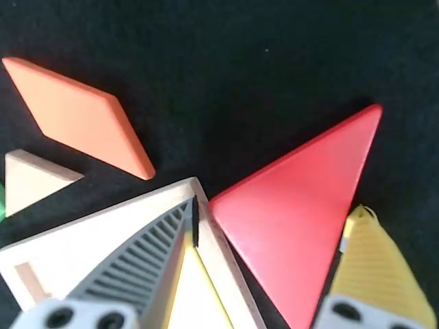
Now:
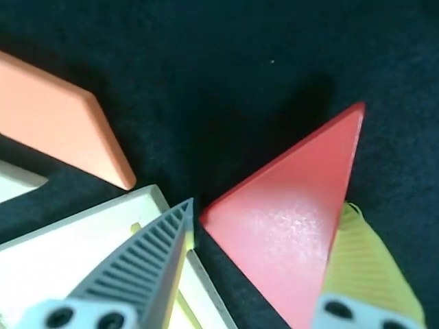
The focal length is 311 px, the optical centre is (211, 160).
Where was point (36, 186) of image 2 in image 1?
[72, 181]
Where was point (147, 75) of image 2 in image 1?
[160, 77]
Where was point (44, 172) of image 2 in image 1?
[80, 168]
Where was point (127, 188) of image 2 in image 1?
[146, 178]
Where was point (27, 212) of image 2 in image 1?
[68, 205]
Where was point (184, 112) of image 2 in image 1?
[193, 108]
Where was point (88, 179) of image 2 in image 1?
[116, 173]
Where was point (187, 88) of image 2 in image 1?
[194, 85]
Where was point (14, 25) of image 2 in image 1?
[53, 44]
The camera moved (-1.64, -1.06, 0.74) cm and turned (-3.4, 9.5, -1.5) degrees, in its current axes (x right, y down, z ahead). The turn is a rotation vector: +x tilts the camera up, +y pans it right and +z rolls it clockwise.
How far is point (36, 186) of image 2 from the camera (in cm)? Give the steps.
Same point in image 1: (72, 181)
Lens distortion: small
Corrected for the turn = (72, 181) rotated by (3.4, -9.5, 1.5) degrees = (5, 159)
Shift in x = 5 - 36 = -31 px
Pixels from centre = 5 - 211 = -206 px
Depth = (focal length · move right - pixels from centre · move ahead) / shift = (311 · (-1.64) - (-206) · 0.74) / (-31) = (-510.04 - (-152.44)) / (-31) = -357.6 / (-31) = 11.5 cm
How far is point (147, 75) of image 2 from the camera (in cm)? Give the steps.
Same point in image 1: (160, 77)
Lens distortion: small
Corrected for the turn = (160, 77) rotated by (3.4, -9.5, 1.5) degrees = (106, 51)
Shift in x = 106 - 147 = -41 px
Pixels from centre = 106 - 211 = -105 px
Depth = (focal length · move right - pixels from centre · move ahead) / shift = (311 · (-1.64) - (-105) · 0.74) / (-41) = (-510.04 - (-77.7)) / (-41) = -432.34 / (-41) = 10.5 cm
